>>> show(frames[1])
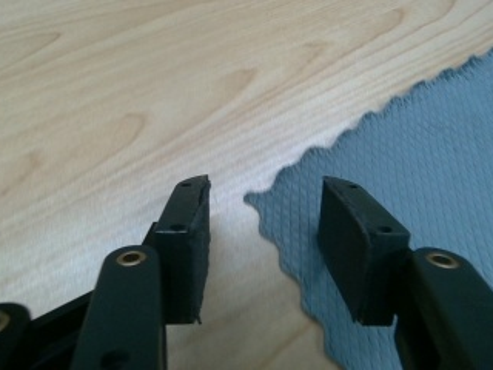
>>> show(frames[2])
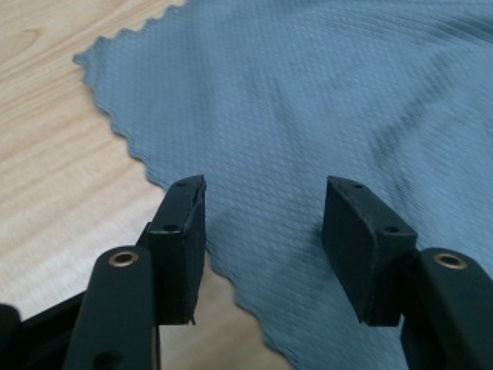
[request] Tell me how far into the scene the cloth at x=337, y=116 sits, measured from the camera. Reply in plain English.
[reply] The camera is 136 mm from the cloth at x=337, y=116.
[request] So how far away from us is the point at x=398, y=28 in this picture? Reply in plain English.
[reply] 161 mm from the camera.
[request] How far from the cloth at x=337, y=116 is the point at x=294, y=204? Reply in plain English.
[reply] Approximately 43 mm.
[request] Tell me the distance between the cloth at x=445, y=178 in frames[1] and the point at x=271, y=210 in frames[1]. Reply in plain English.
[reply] Roughly 66 mm in a straight line.
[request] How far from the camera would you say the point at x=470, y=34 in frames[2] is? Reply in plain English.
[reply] Roughly 159 mm.
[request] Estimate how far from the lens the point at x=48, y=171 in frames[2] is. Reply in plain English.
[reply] I'd estimate 123 mm.
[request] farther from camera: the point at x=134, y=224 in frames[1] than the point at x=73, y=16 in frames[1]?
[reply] no
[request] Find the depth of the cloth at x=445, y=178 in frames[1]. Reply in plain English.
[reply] It's roughly 125 mm from the lens.
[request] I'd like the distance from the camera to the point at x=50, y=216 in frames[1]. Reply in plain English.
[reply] I'd estimate 112 mm.
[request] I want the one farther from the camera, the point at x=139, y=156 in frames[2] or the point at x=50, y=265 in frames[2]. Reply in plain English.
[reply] Looks like the point at x=139, y=156 in frames[2].
